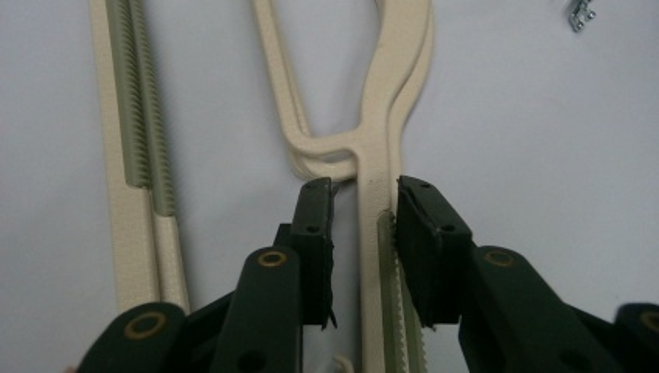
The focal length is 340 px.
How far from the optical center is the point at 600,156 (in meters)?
0.136

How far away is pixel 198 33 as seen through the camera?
0.133 m

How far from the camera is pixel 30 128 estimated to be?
117mm

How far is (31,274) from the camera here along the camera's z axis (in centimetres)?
10.6

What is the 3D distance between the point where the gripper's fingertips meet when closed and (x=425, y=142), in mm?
40

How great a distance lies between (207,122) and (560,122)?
141 millimetres

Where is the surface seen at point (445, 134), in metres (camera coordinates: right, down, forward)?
(0.045, -0.020, 0.132)

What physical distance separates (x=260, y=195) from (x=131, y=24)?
8.6 centimetres

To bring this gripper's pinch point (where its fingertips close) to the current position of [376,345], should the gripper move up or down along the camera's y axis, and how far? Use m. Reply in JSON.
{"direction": "down", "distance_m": 0.035}

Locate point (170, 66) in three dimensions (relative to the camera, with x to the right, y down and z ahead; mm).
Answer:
(-61, -46, 128)

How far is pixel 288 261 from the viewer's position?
68mm

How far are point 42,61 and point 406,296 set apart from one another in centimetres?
15.2

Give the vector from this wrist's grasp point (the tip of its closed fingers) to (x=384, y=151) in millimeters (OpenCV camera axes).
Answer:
(10, -20, 6)

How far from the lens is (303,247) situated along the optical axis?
7.3 centimetres

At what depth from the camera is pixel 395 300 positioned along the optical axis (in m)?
0.091

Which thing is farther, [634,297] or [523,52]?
[523,52]

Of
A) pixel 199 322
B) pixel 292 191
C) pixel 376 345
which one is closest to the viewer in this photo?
pixel 199 322

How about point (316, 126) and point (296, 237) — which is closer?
point (296, 237)

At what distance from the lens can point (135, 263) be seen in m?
0.107

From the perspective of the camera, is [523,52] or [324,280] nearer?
[324,280]

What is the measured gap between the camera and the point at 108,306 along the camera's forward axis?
105mm

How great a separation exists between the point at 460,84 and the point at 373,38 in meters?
0.041

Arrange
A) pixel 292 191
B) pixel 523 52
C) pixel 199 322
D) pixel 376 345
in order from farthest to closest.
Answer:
pixel 523 52 > pixel 292 191 > pixel 376 345 > pixel 199 322

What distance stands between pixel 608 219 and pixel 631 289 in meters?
0.026

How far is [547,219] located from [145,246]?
144 mm

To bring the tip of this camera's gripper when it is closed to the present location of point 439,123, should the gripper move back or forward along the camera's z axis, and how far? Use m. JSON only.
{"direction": "forward", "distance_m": 0.019}

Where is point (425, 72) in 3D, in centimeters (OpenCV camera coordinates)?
(3.8, -4.6, 13.4)
